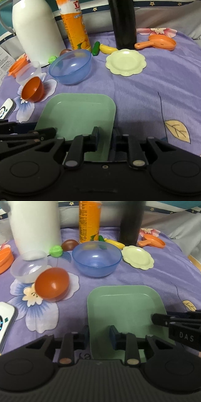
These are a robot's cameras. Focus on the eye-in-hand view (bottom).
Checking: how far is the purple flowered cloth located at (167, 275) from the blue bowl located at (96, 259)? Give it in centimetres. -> approximately 19.6 centimeters
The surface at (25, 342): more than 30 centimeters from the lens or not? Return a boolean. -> false
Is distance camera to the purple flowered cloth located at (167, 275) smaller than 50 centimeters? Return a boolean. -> true
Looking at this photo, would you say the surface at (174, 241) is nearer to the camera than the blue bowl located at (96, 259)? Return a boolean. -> false
